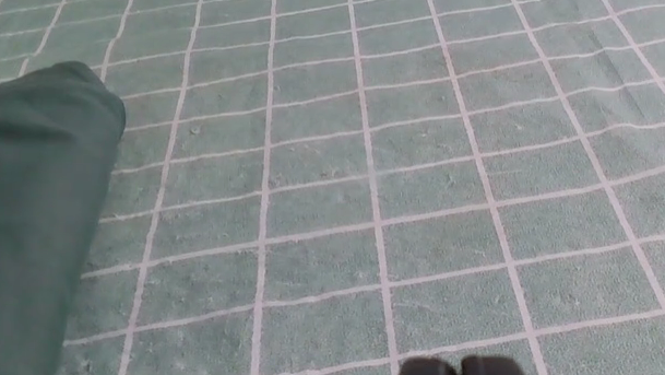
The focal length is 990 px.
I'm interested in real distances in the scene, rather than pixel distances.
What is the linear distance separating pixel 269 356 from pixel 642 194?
162 millimetres

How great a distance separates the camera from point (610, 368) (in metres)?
0.315

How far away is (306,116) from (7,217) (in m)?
0.157

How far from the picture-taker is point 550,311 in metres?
0.344

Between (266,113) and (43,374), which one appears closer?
(43,374)

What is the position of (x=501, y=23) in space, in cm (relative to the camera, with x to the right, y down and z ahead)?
(9.4, -9.2, 54.6)

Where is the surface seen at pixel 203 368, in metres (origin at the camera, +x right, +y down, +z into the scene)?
(-0.045, 0.063, 0.353)

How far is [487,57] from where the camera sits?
51.6cm

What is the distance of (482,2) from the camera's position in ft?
1.883

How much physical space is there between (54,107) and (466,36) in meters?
0.219

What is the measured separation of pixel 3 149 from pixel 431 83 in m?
0.204

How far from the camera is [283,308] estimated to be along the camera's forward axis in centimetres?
37.3

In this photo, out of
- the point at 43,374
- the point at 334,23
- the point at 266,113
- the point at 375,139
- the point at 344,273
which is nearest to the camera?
the point at 43,374

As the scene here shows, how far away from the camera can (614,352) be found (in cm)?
32.2

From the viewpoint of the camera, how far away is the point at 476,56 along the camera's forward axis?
0.518 meters

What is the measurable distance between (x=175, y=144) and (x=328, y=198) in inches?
4.00

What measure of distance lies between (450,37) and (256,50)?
0.366 feet

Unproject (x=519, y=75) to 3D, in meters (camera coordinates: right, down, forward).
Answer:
(0.094, -0.056, 0.493)

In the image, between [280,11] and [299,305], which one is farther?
[280,11]

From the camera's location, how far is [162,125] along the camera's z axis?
20.15 inches

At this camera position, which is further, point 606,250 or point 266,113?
point 266,113

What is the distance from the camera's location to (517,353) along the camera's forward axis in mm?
329

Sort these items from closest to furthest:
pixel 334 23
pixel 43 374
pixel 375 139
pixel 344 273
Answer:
pixel 43 374 → pixel 344 273 → pixel 375 139 → pixel 334 23
